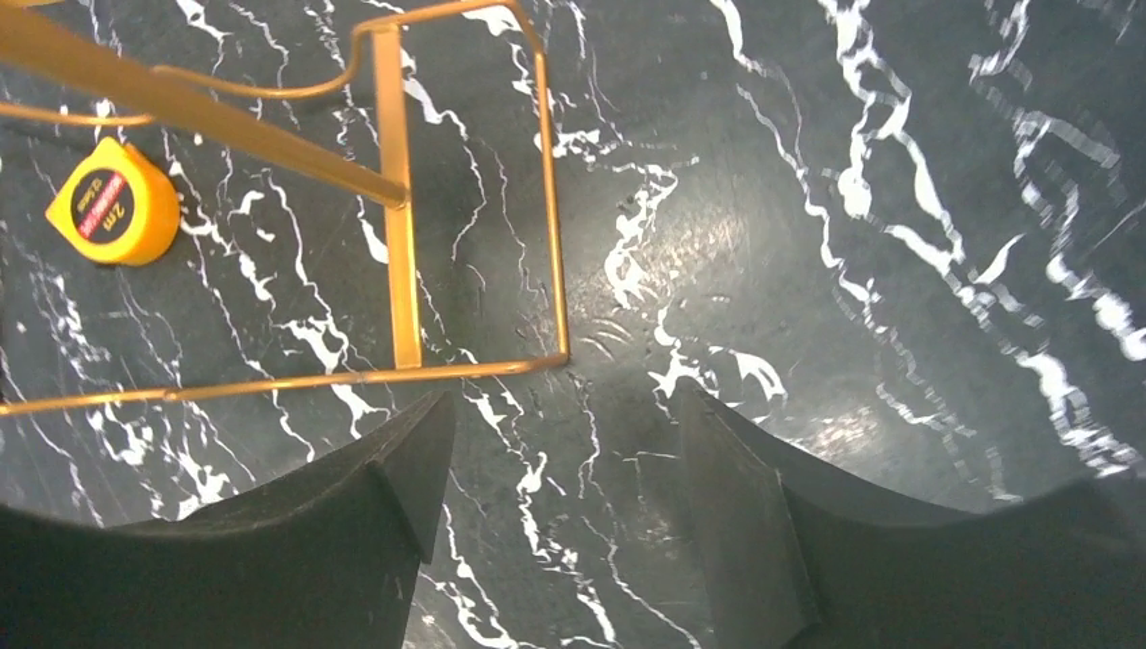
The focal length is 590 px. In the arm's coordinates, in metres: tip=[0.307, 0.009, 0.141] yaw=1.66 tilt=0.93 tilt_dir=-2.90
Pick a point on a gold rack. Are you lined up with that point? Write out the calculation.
Gold rack: at (399, 230)
Where the gripper would land, going straight down: (609, 379)
Offset right in the picture: about -0.080 m
Offset up in the picture: about 0.063 m
Picture right, in the arm's axes = (cos(yaw), sin(yaw)) = (cos(1.66), sin(1.66)) = (-0.089, 0.996)
Picture up, in the arm's axes = (-sin(yaw), cos(yaw)) = (-0.996, -0.089)
Move = offset right * picture right + offset up * picture up = -0.080 * (-0.089, 0.996) + 0.063 * (-0.996, -0.089) = (-0.056, -0.085) m
Goal = tip + move = (0.307, 0.009) + (-0.056, -0.085) = (0.251, -0.076) m
Distance to move = sqrt((-0.056)^2 + (-0.085)^2) = 0.102 m
Lined up (within 0.02 m)? 0.102 >= 0.02, so no
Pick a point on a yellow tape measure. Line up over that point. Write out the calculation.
Yellow tape measure: at (112, 203)
Where the gripper would land, going straight down: (609, 379)
Offset right in the picture: about -0.254 m
Offset up in the picture: about 0.092 m
Picture right, in the arm's axes = (cos(yaw), sin(yaw)) = (cos(1.66), sin(1.66)) = (-0.089, 0.996)
Picture up, in the arm's axes = (-sin(yaw), cos(yaw)) = (-0.996, -0.089)
Move = offset right * picture right + offset up * picture up = -0.254 * (-0.089, 0.996) + 0.092 * (-0.996, -0.089) = (-0.069, -0.261) m
Goal = tip + move = (0.307, 0.009) + (-0.069, -0.261) = (0.238, -0.252) m
Distance to move = sqrt((-0.069)^2 + (-0.261)^2) = 0.270 m
Lined up already (within 0.02 m)? 0.270 >= 0.02, so no
